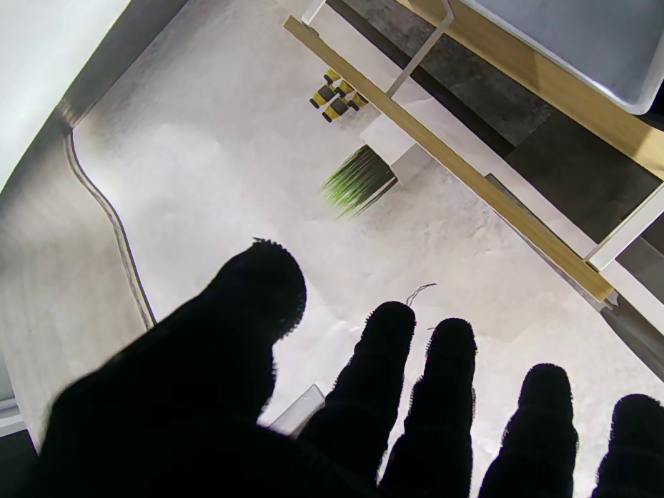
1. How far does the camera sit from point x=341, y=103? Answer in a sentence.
In this image, the depth of point x=341, y=103 is roughly 70 cm.
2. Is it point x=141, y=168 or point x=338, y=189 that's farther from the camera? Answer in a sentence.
Between point x=141, y=168 and point x=338, y=189, the greater distance from the camera belongs to point x=141, y=168.
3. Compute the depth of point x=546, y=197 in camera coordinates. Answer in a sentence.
By my estimate, point x=546, y=197 is 49 cm from the camera.
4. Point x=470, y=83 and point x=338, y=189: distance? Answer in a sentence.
The distance separating point x=470, y=83 and point x=338, y=189 is roughly 27 cm.
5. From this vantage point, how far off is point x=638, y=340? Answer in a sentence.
The distance between the camera and point x=638, y=340 comes out to 42 cm.
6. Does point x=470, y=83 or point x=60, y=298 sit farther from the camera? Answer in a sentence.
Seen from the camera, of point x=470, y=83 and point x=60, y=298 the further one is point x=60, y=298.
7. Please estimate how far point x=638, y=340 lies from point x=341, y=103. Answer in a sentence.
Point x=341, y=103 lies at a distance from point x=638, y=340 of about 58 cm.
